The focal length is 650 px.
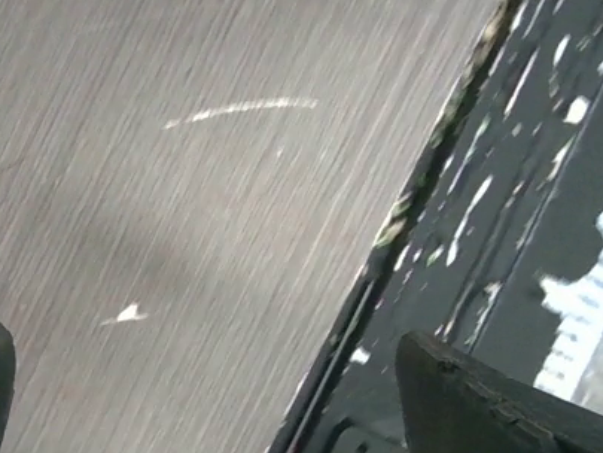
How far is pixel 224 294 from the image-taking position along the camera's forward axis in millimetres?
332

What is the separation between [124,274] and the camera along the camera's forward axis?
1.047ft

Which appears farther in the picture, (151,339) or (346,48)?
(346,48)

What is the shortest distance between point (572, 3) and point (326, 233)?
18.2 cm

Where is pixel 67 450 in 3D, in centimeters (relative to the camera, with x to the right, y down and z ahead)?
(-12.1, 11.6, 31.4)

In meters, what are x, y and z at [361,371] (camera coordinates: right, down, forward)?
(0.031, 0.079, 0.351)

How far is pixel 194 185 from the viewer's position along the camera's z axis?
32.7 cm

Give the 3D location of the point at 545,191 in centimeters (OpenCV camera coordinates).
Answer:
(13.1, -1.8, 37.3)

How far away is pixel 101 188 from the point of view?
315mm

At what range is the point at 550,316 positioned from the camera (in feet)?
1.229

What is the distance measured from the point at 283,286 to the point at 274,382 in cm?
5.1

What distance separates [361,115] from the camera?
13.69 inches

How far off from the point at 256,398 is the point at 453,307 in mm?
118

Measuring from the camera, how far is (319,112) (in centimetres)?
34.2

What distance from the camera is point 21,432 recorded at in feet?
1.011

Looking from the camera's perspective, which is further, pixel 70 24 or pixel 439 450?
pixel 70 24

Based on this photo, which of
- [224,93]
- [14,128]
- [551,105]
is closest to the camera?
[14,128]

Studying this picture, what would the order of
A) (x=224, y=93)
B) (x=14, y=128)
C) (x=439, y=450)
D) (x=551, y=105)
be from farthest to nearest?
(x=551, y=105), (x=224, y=93), (x=14, y=128), (x=439, y=450)

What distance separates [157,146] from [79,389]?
0.428ft

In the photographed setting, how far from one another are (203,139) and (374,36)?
0.105 meters

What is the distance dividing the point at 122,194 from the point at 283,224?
0.084 metres

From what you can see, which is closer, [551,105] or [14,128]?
[14,128]

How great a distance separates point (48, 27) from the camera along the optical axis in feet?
1.005
